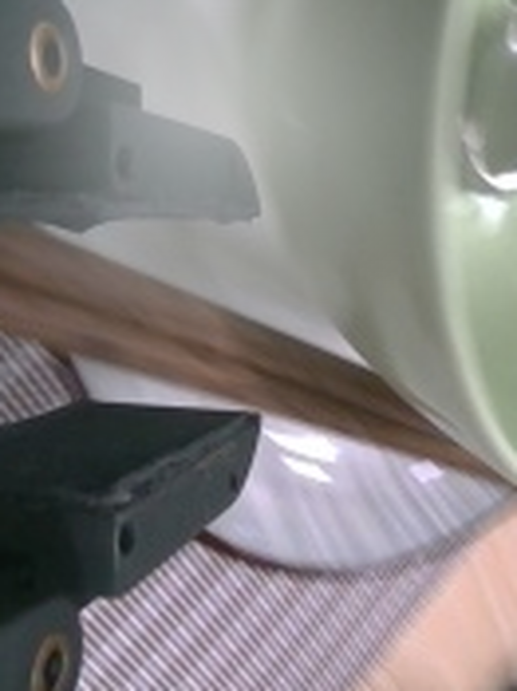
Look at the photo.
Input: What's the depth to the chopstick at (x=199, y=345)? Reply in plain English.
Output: It's about 11.0 centimeters away.
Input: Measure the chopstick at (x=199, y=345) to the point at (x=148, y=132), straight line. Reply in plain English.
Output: About 3.9 centimeters, straight-line.
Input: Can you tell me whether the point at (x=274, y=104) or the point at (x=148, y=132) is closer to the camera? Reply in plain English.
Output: It's the point at (x=148, y=132).
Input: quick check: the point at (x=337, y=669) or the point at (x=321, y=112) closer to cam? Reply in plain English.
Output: The point at (x=321, y=112) is closer.
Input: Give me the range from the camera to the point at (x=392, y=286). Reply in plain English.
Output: About 10.6 centimeters from the camera.
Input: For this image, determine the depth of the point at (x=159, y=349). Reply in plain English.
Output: The depth is 10.4 centimeters.
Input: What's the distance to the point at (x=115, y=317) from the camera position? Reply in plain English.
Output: Approximately 9.8 centimeters.
